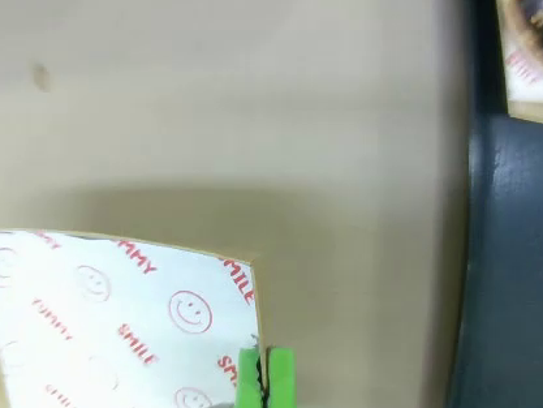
Would you say point (280, 189) lies more than 48 centimetres from where the camera is? Reply YES or NO. NO.
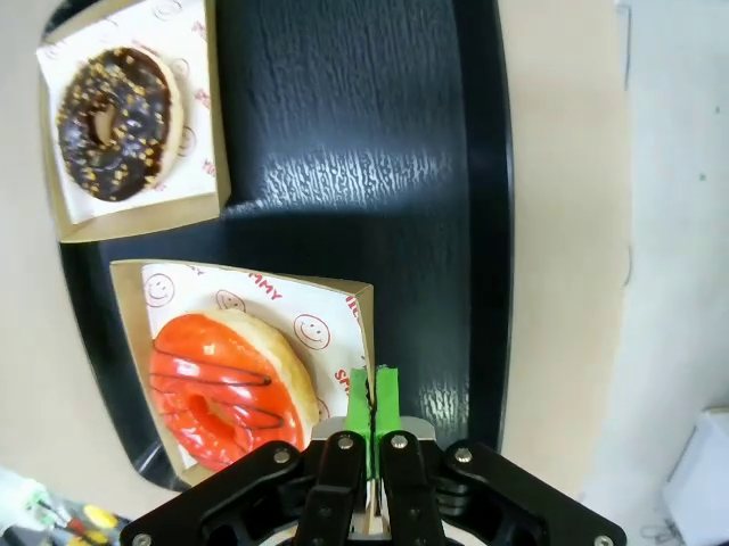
Would you say the brown cardboard box @ (355, 305) lies more than 30 centimetres from where the camera is? Reply YES or NO. NO.
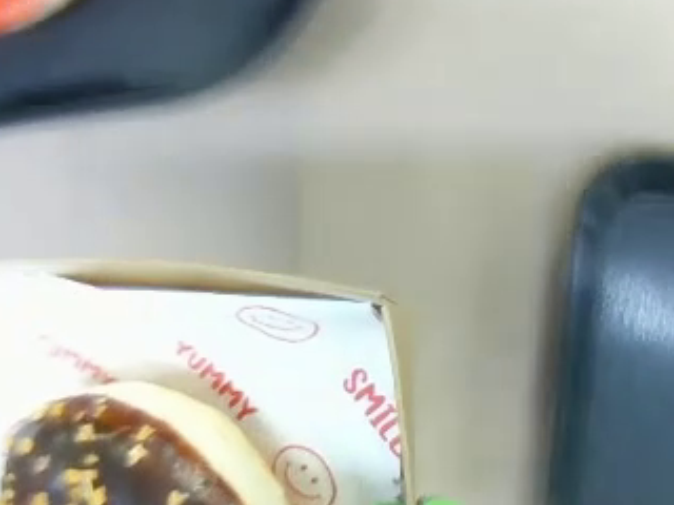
Would you say the cardboard box @ (148, 270) lies more than 6.7 centimetres from where the camera is? Reply YES or NO. YES.
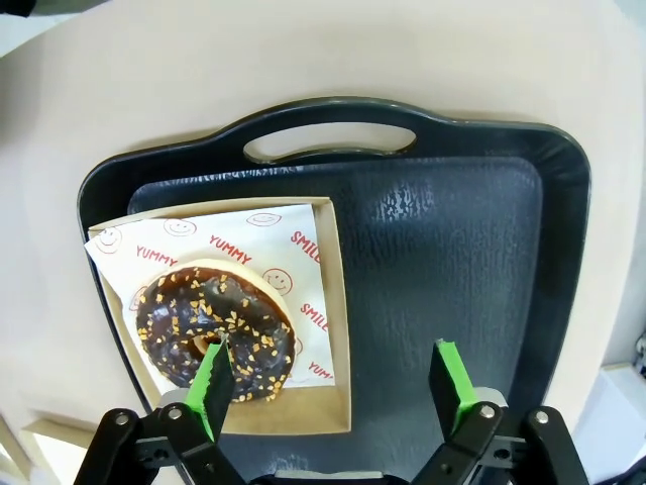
Would you say point (537, 95) lies more than 10 centimetres from where the camera is? Reply YES or NO. YES.
